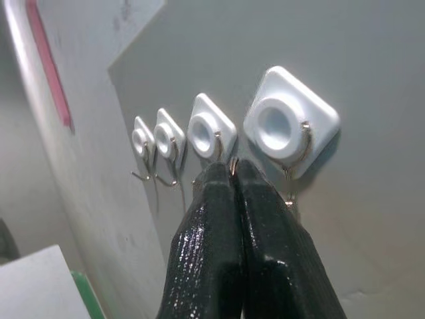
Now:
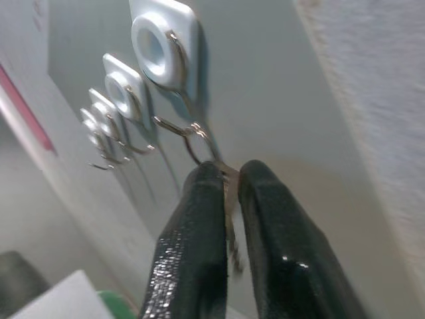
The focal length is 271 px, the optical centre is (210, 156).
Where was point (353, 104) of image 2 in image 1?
out of view
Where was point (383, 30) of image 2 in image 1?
out of view
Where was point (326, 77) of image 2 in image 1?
out of view
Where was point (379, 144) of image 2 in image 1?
out of view
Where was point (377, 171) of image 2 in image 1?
out of view
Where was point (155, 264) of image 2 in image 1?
on the gripper
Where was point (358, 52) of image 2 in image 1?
out of view
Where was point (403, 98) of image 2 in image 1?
out of view
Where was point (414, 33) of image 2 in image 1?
out of view
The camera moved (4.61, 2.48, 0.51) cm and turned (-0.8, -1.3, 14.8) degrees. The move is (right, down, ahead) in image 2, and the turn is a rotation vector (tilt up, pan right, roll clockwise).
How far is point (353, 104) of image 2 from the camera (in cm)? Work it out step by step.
In image 1: out of view, so can't triangulate
Depth ≈ 7.7 cm
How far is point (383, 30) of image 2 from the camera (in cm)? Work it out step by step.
In image 1: out of view, so can't triangulate
Depth ≈ 6.4 cm
